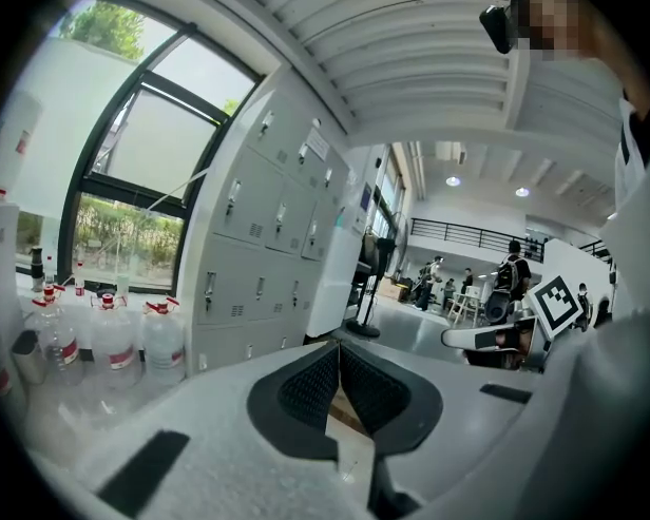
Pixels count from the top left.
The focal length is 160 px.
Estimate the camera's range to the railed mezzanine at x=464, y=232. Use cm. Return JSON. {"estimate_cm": 487}
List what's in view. Lockers, window, plastic jugs, gripper, people, railing, black-and-white marker, ceiling lights
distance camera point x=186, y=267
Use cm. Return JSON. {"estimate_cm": 79}
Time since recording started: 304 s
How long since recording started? It has been 304 s since recording started.
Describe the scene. A wide fisheye view shows a bright indoor space with grey lockers beside a large dark-framed window. Clear plastic jugs with red caps sit on the left, and a dark gripper is in the foreground. People are standing in the background near a raised level with a railing.
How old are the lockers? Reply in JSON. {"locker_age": null, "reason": "can't tell from the photo"}
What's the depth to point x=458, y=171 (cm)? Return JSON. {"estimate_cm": 406}
